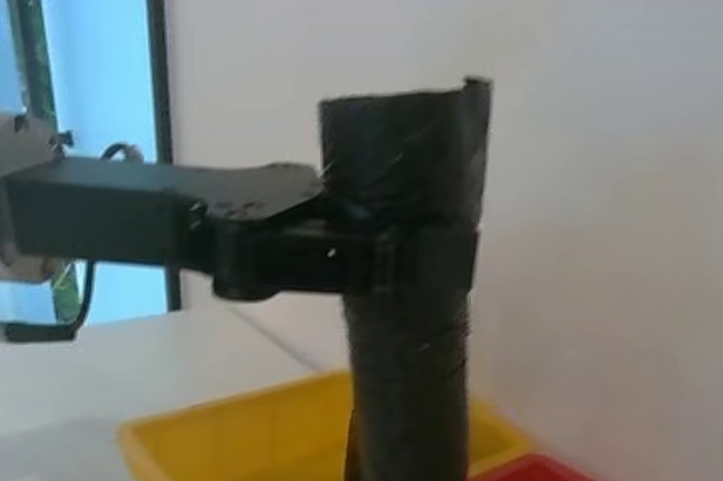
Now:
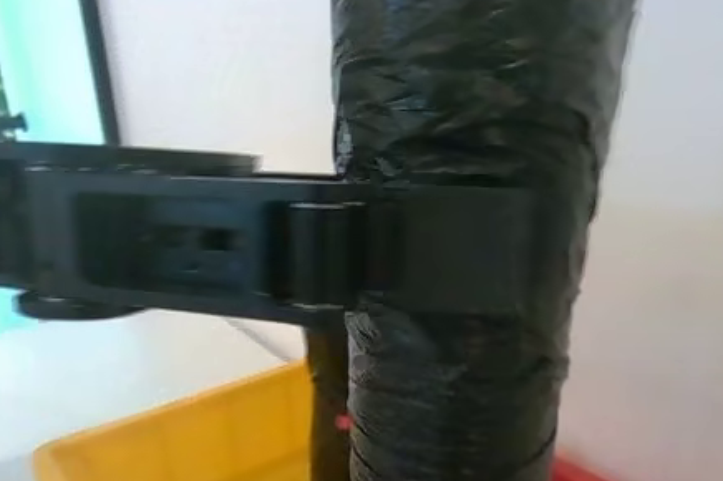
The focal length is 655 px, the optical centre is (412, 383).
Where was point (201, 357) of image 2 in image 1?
[238, 363]
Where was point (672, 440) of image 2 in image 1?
[651, 450]
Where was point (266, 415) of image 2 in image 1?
[304, 414]
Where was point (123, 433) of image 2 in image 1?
[188, 420]
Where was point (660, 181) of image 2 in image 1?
[650, 241]
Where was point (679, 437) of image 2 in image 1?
[656, 447]
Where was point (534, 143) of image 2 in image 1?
moved
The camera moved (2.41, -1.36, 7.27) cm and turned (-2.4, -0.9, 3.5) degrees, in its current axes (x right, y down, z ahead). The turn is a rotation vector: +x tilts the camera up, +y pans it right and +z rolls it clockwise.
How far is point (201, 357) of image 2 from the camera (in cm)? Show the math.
Match in image 1: (238, 363)
Lens distortion: small
Corrected for the turn = (238, 363) rotated by (2.4, 0.9, -3.5) degrees = (247, 346)
Shift in x = 247 − 201 = 46 px
Pixels from centre = 247 − 412 = -165 px
Depth = (focal length × move right − pixels from centre × move ahead) / shift = (655 × 2.41 − (-165) × 7.27) / 46 = (1578.55 − (-1199.55)) / 46 = 2778.1 / 46 = 60.4 cm
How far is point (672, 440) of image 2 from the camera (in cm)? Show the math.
Match in image 1: (651, 450)
Lens distortion: small
Corrected for the turn = (651, 450) rotated by (2.4, 0.9, -3.5) degrees = (665, 408)
Shift in y = 408 − 440 = -32 px
Pixels from centre = 408 − 383 = 25 px
Depth = (focal length × move down − pixels from centre × move ahead) / shift = (655 × (-1.36) − 25 × 7.27) / (-32) = (-890.8 − 181.75) / (-32) = -1072.55 / (-32) = 33.5 cm
